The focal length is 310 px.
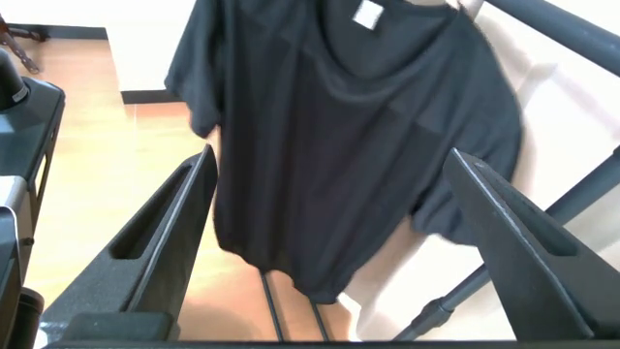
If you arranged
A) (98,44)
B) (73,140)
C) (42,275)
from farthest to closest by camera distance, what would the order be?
(98,44)
(73,140)
(42,275)

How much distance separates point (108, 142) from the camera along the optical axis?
1.608 metres

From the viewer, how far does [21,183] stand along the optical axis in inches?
15.50

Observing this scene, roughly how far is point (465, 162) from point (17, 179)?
0.508 m

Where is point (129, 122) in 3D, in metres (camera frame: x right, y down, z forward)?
(-0.996, -0.296, 1.739)

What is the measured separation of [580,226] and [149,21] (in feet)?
6.364

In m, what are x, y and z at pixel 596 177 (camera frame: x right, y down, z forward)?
(0.255, 0.002, 0.273)

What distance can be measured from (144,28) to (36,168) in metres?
1.542

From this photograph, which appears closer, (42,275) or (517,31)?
(517,31)

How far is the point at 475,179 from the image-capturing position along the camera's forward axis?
0.125m

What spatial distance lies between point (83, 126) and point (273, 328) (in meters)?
1.424

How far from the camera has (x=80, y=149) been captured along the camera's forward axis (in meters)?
1.540

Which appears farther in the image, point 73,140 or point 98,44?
point 98,44

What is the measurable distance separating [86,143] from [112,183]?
0.315 m

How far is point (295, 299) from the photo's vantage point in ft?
4.147

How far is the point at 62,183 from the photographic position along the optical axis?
1389 mm

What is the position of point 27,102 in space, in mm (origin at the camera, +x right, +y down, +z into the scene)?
(-426, -112, 471)

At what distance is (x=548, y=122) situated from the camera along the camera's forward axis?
0.460 meters

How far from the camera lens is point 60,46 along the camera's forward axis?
2090 mm

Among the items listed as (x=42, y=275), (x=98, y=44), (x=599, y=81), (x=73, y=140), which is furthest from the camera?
(x=98, y=44)

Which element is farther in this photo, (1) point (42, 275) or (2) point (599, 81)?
(1) point (42, 275)

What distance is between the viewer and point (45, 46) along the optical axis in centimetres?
205.4

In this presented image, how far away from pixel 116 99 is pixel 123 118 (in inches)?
7.68
